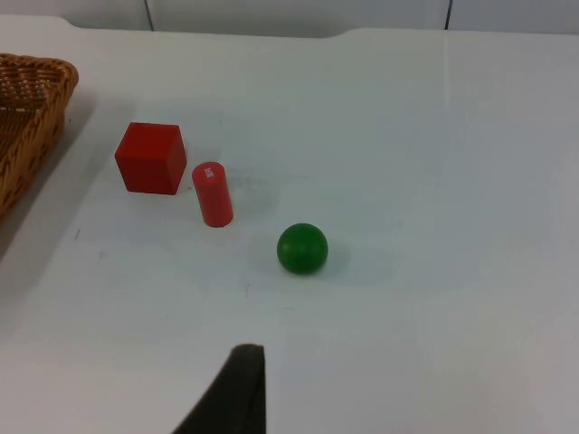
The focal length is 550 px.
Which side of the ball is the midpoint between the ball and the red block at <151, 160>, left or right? left
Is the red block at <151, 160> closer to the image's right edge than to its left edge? no
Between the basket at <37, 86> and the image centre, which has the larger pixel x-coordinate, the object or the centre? the centre
